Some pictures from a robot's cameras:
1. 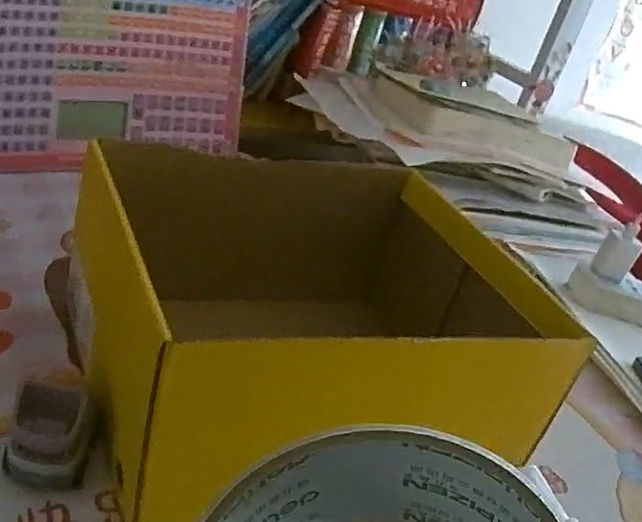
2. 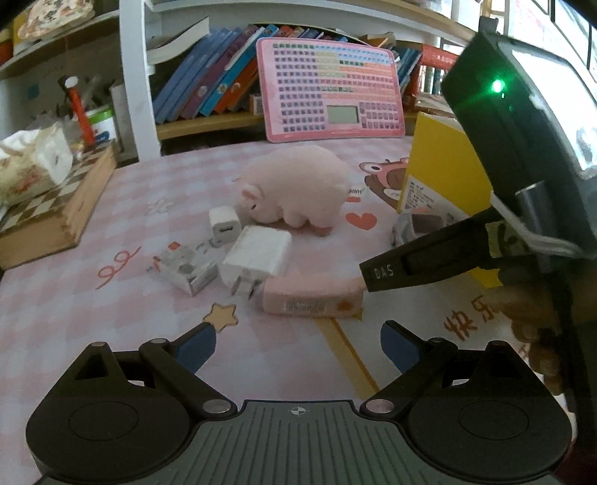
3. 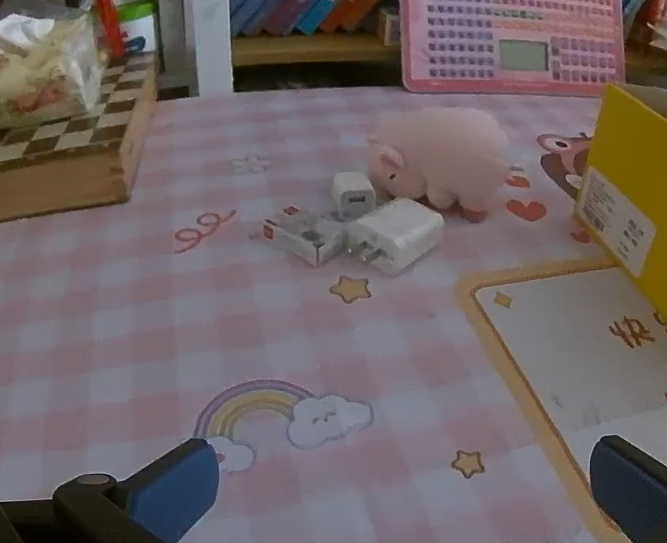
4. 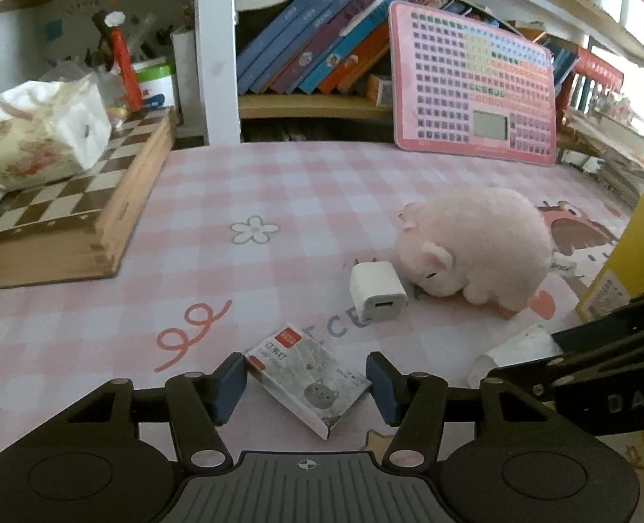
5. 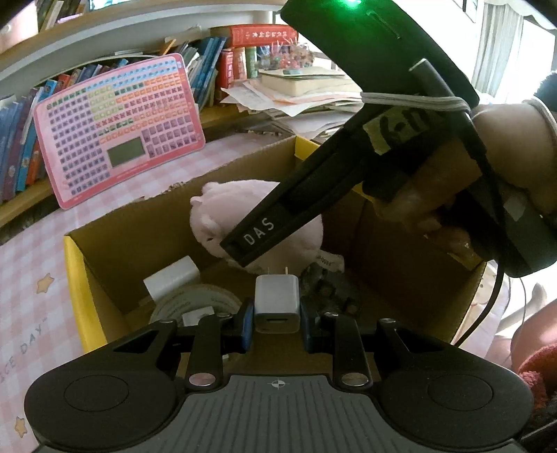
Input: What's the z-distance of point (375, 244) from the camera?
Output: about 23.4 centimeters
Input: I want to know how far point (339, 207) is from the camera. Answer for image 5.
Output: about 25.2 centimeters
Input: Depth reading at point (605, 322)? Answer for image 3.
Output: about 34.8 centimeters
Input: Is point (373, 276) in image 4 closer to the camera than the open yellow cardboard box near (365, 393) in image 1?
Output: yep
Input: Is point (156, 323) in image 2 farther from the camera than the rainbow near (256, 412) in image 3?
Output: nope
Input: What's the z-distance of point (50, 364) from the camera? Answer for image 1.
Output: about 40.6 centimeters
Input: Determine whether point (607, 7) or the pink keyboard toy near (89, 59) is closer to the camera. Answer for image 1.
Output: the pink keyboard toy near (89, 59)
